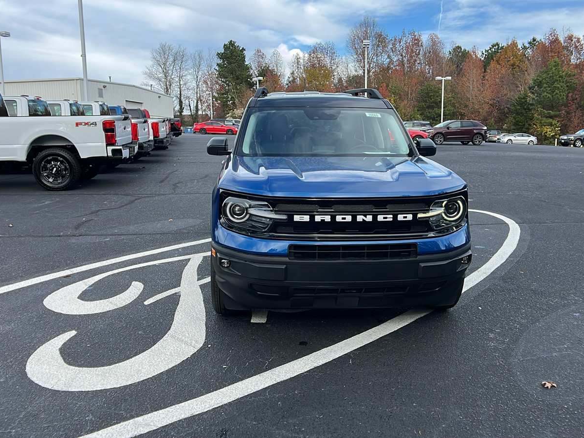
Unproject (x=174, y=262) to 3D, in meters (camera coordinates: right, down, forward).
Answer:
(-1.31, 0.48, 5.51)

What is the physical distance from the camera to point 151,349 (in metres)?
3.45

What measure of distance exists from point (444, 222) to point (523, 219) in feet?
17.1

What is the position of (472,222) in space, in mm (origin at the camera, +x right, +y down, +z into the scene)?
(2822, 49, 7363)

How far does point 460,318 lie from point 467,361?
733mm

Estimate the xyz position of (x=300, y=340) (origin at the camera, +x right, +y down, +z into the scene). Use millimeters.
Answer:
(65, 887, 3508)

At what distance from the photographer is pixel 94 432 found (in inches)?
100

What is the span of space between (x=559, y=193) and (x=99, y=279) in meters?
9.50

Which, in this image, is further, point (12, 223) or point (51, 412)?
point (12, 223)

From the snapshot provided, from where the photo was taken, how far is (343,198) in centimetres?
304

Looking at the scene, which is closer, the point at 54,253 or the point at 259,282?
the point at 259,282

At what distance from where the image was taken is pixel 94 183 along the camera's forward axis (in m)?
12.1

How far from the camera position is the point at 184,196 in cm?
1020

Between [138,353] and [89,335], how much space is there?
55cm

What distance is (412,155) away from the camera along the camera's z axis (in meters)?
4.38

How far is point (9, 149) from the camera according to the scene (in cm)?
1061

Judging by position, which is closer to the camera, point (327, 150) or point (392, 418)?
point (392, 418)

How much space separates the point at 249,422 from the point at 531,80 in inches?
2764

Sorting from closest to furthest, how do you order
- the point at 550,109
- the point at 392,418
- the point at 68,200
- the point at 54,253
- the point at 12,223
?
the point at 392,418
the point at 54,253
the point at 12,223
the point at 68,200
the point at 550,109

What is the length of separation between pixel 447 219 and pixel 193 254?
3419mm

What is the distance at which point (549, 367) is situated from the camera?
306 cm

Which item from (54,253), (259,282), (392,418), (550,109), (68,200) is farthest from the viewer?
(550,109)

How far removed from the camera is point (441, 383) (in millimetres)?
2916
